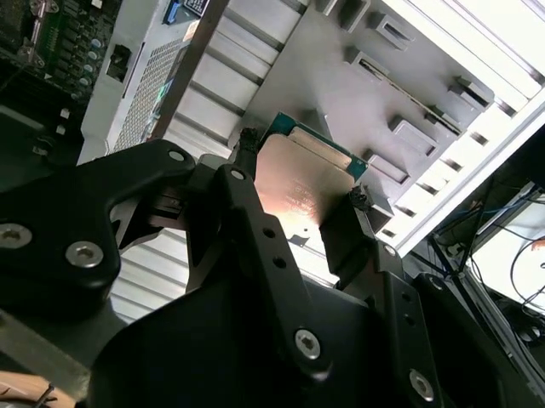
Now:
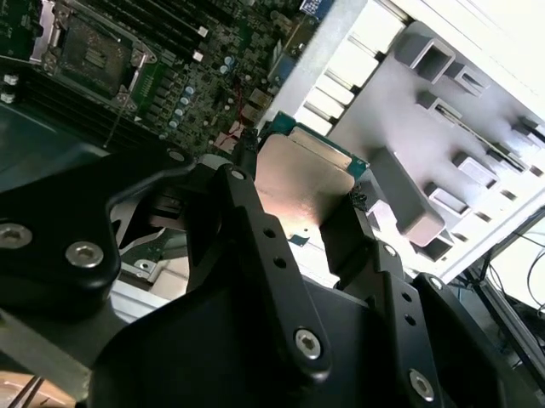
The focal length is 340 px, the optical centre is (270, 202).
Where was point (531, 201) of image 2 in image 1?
[478, 173]
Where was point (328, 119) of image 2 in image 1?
[255, 80]
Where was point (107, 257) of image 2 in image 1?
on the gripper
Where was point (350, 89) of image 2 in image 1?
[274, 46]
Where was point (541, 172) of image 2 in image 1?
[485, 140]
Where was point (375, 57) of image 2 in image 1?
[299, 10]
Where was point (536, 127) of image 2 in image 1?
[470, 85]
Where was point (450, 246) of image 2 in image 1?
[389, 218]
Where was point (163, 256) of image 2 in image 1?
hidden
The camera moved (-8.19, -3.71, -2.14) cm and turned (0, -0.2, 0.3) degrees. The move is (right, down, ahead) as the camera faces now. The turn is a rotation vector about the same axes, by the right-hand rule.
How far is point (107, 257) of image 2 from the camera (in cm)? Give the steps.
Same point in image 1: it moves with the camera, so can't triangulate
Estimated depth: about 6.5 cm
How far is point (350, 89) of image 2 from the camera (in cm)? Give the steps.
Same point in image 1: (274, 46)
Lens distortion: small
Without the rotation = (274, 46) rotated by (0, 0.2, -0.3) degrees = (274, 46)
Disparity in x = 274 - 350 = -76 px
Pixels from centre = 274 - 270 = 4 px
Depth = (focal length * move right - pixels from centre * move ahead) / disparity = (340 * (-8.19) - 4 * (-2.14)) / (-76) = (-2784.6 - (-8.56)) / (-76) = -2776.04 / (-76) = 36.5 cm
